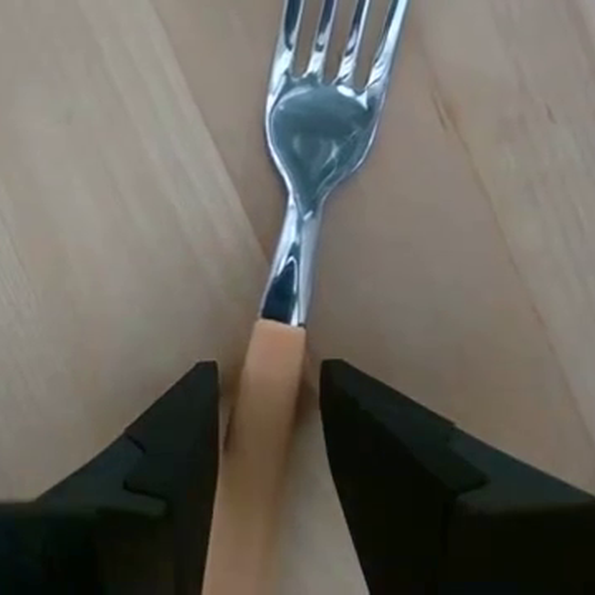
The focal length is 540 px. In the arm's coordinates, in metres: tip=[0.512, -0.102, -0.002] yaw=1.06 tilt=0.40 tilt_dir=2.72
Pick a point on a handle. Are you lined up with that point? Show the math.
Handle: pixel (243, 539)
Where the gripper would land: (277, 386)
Offset right in the image ≈ -0.007 m
Offset up in the image ≈ -0.028 m
Image right, in the arm's axes = (cos(yaw), sin(yaw)) = (cos(1.06), sin(1.06)) = (0.489, 0.872)
Image up, in the arm's axes = (-sin(yaw), cos(yaw)) = (-0.872, 0.489)
Move = offset right × image right + offset up × image up = -0.007 × (0.489, 0.872) + (-0.028) × (-0.872, 0.489) = (0.021, -0.020) m
New position = tip + move = (0.512, -0.102) + (0.021, -0.020) = (0.533, -0.122) m
Distance to move = √(0.021² + (-0.020)²) = 0.029 m
Lined up (within 0.02 m)? 0.029 ≥ 0.02, so no
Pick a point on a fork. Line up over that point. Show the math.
Fork: pixel (323, 113)
Where the gripper would land: (277, 386)
Offset right in the image ≈ 0.008 m
Offset up in the image ≈ 0.053 m
Image right, in the arm's axes = (cos(yaw), sin(yaw)) = (cos(1.06), sin(1.06)) = (0.489, 0.872)
Image up, in the arm's axes = (-sin(yaw), cos(yaw)) = (-0.872, 0.489)
Move = offset right × image right + offset up × image up = 0.008 × (0.489, 0.872) + 0.053 × (-0.872, 0.489) = (-0.042, 0.033) m
New position = tip + move = (0.512, -0.102) + (-0.042, 0.033) = (0.470, -0.069) m
Distance to move = √((-0.042)² + 0.033²) = 0.053 m
Lined up before moving (within 0.02 m)? 0.053 ≥ 0.02, so no
